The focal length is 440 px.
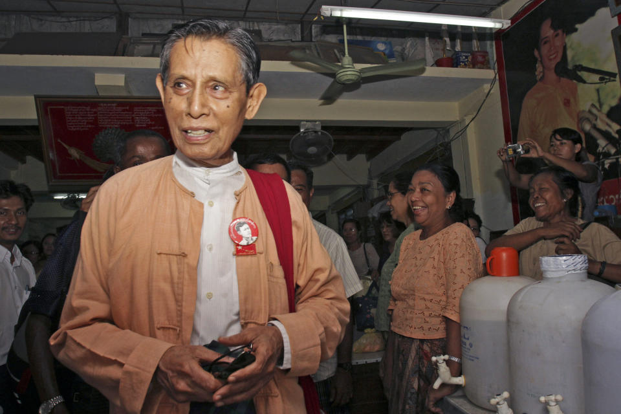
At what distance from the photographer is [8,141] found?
707 cm

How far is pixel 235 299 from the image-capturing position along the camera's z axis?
1.03 meters

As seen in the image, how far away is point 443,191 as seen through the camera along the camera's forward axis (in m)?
2.39

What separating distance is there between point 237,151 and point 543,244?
594 centimetres

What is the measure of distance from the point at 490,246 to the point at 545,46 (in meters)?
2.51

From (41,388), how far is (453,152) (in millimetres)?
5741

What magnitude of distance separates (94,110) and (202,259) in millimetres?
4304

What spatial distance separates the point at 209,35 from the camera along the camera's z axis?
105cm

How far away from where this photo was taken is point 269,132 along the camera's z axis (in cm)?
710

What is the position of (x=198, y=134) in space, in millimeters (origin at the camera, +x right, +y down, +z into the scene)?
(-264, -172, 1052)

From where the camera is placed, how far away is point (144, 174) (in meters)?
1.08

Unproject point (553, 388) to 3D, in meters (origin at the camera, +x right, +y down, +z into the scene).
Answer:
(0.67, 0.50, 1.22)

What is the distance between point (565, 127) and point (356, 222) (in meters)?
3.02

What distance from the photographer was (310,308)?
1036 millimetres

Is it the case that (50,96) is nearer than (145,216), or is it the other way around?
(145,216)

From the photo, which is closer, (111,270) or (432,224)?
(111,270)

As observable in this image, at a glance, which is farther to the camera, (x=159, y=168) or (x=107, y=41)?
(x=107, y=41)

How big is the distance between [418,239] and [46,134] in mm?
4051

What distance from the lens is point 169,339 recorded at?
0.97 metres

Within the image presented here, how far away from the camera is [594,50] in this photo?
12.3 ft

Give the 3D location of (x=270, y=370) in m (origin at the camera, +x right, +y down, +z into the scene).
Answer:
(-0.08, 0.34, 0.92)

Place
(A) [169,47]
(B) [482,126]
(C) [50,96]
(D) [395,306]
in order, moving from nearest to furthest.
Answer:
(A) [169,47], (D) [395,306], (C) [50,96], (B) [482,126]

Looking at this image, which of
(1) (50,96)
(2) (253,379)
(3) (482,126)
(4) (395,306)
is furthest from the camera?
(3) (482,126)
